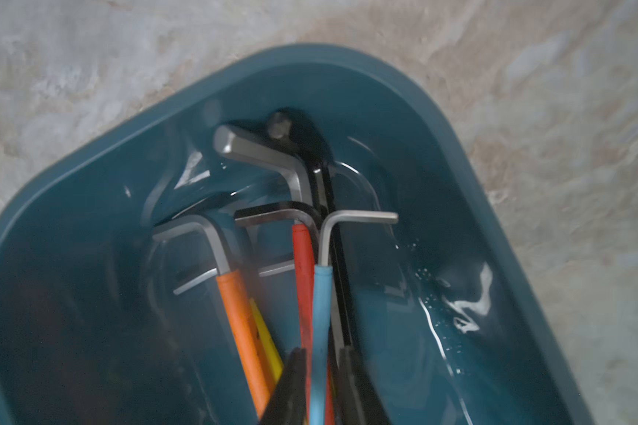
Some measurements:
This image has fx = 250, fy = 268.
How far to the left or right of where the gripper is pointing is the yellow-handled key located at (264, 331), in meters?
Close to 0.034 m to the left.
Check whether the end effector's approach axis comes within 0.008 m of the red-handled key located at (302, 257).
nope
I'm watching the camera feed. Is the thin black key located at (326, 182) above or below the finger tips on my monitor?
In the picture, the thin black key located at (326, 182) is above the finger tips.
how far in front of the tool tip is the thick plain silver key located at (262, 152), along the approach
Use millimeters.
Approximately 31 mm.
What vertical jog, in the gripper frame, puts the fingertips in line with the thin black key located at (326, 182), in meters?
You'd move 0.044 m up.
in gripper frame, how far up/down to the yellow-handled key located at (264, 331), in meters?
Shift 0.027 m down.
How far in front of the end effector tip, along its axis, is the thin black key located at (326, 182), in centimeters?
The thin black key located at (326, 182): 6.0 cm.
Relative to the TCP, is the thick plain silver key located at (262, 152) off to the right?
nope
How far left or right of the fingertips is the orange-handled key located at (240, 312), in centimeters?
About 4.3 cm to the left, I think.
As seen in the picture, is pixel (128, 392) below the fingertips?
Yep.
